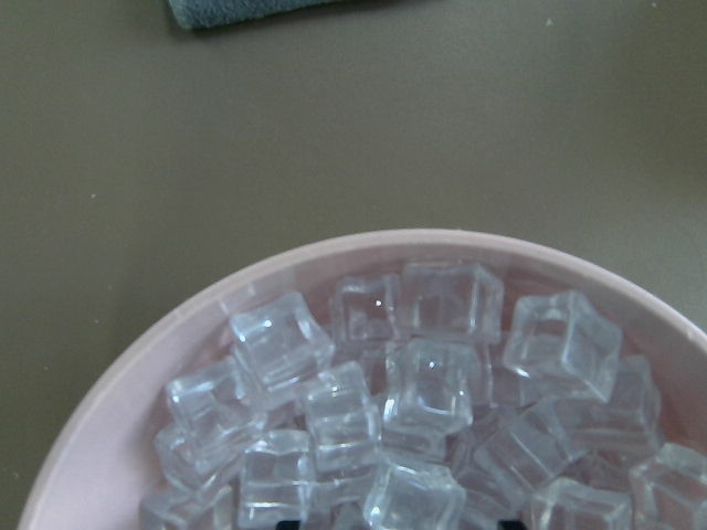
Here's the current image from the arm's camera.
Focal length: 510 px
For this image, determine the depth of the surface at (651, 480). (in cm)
It's 14.6 cm away.
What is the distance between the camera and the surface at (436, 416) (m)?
About 0.155 m.
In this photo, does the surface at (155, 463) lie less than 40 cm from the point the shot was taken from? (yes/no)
yes
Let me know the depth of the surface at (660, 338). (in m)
I'd say 0.129 m.
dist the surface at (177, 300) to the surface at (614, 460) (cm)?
Looks like 17.4 cm.
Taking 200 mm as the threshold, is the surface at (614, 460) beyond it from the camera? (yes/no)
no
